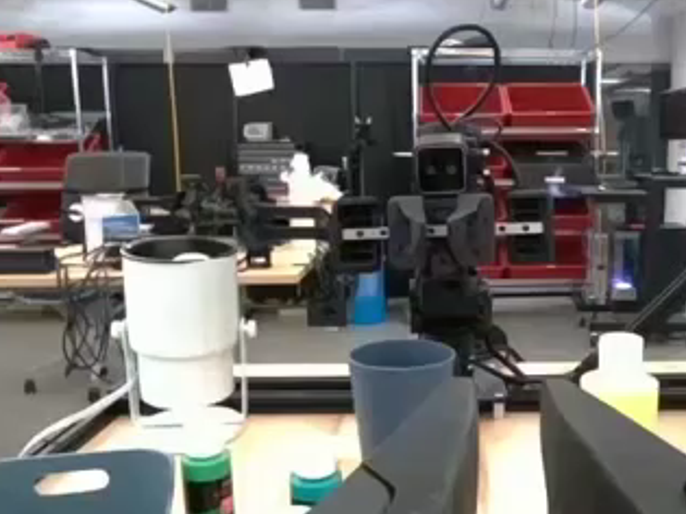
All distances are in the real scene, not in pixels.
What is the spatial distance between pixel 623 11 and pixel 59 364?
4.248 m

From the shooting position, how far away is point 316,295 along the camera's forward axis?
7.485 ft

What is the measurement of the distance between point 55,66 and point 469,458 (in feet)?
17.629

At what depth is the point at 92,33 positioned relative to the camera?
17.538ft

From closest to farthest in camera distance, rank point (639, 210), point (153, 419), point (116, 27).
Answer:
point (153, 419) < point (639, 210) < point (116, 27)

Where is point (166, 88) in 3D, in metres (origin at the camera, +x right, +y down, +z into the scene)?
(-1.136, -1.107, 4.931)

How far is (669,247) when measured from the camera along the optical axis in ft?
12.739

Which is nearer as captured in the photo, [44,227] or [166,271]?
[166,271]

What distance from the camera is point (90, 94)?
4.944 metres

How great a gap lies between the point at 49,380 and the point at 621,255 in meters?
3.201

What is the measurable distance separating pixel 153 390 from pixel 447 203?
336 mm

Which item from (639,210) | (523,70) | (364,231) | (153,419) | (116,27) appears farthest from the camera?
(116,27)

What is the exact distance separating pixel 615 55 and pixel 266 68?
2.431 m

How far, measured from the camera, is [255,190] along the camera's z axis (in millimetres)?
2481

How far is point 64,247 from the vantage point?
2484 millimetres

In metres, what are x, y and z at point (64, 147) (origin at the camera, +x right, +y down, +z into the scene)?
(-1.727, -0.684, 4.778)

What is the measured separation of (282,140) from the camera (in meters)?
4.735

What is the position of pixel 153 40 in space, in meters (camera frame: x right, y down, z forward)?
(-1.306, -1.522, 5.300)

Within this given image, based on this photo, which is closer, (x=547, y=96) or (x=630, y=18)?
(x=547, y=96)

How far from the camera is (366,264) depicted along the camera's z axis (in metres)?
0.633

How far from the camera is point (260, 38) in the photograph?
17.005 ft

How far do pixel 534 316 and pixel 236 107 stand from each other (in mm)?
2395

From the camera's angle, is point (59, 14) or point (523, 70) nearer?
point (523, 70)
